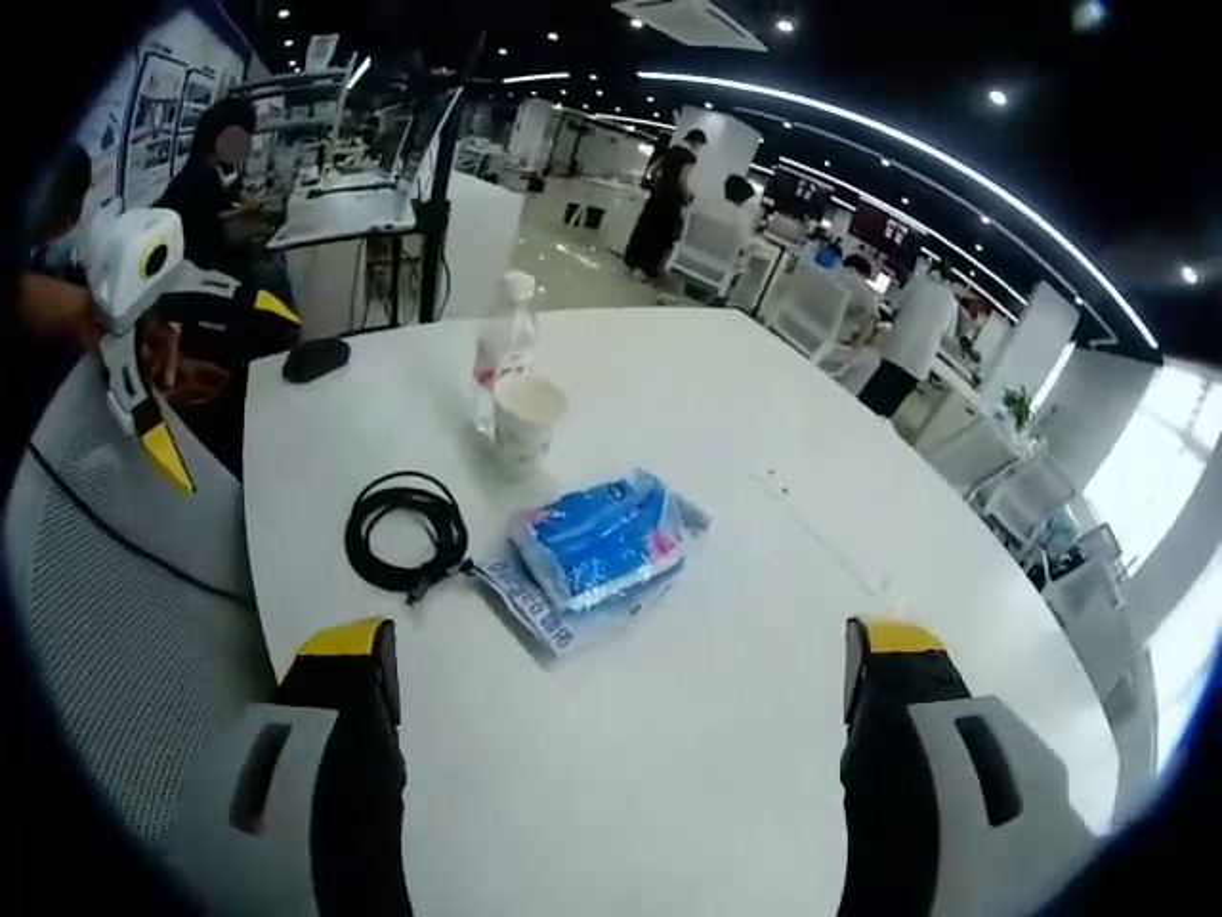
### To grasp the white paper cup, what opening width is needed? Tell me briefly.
The white paper cup measures 5.8 centimetres across.

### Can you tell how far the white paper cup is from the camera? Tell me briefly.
The range from the camera to the white paper cup is 36.1 centimetres.

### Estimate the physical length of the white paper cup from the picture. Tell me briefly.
Measured along its longest side, the white paper cup is about 8.8 centimetres.

